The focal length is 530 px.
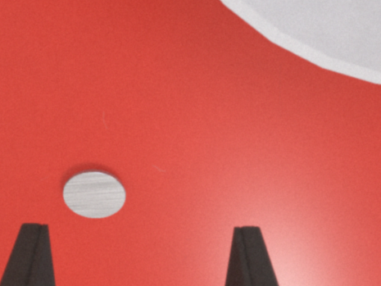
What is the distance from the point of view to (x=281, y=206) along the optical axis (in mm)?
205

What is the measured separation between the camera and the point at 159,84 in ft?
0.552

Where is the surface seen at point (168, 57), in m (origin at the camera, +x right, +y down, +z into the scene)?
(-0.007, -0.026, 0.163)

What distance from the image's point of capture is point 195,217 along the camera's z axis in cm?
20.6

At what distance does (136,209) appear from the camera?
0.201 m

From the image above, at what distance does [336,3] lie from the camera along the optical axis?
0.131 meters

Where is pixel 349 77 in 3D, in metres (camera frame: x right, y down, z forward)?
(0.051, -0.021, 0.172)

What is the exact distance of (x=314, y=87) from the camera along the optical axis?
0.568 ft

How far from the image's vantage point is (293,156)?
0.625 feet

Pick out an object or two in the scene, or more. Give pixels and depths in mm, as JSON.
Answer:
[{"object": "coin", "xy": [94, 193], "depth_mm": 192}]

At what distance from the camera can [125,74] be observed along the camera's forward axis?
6.51 inches
